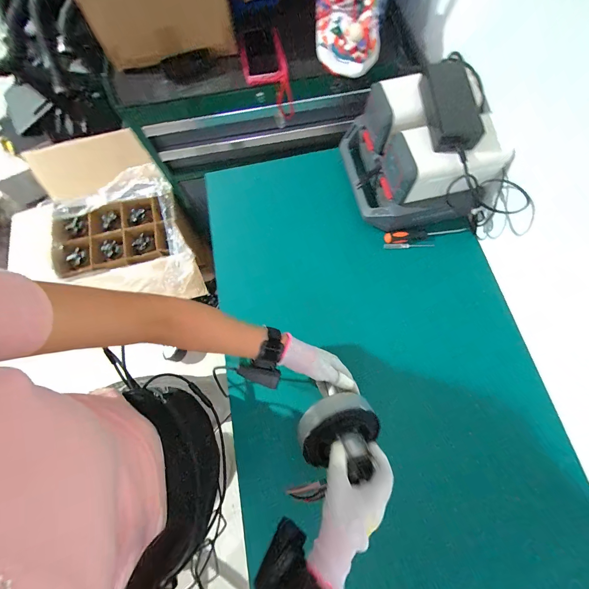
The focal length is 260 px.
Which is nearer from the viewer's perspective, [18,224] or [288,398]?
[288,398]

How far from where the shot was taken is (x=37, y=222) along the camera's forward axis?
1012 millimetres

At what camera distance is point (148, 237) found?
1.04 metres

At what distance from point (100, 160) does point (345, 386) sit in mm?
1311

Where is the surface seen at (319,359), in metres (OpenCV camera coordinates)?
(0.039, 0.102, 0.415)

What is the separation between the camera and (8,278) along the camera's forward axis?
205mm

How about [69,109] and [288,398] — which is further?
[69,109]

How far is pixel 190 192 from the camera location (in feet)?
2.95

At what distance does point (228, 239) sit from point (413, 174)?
504 mm

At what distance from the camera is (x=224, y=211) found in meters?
0.72

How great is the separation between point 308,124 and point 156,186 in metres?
0.70

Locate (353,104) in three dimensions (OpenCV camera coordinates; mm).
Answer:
(148, -478, 664)

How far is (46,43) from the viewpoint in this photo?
909 mm

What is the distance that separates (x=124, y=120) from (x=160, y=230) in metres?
0.55

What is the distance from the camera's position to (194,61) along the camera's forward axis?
0.60 m

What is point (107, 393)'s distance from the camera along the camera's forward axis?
1.223ft

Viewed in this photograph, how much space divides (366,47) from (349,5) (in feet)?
0.27

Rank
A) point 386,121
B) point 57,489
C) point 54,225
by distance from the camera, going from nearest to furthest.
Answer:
point 57,489
point 386,121
point 54,225

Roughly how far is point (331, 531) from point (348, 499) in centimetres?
3.8

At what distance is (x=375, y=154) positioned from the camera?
58.0 cm

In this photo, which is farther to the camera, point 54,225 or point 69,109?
point 69,109

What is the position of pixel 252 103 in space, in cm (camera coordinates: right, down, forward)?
(-10.2, -46.4, 64.1)

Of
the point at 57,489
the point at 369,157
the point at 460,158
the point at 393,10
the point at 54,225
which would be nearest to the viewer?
the point at 57,489
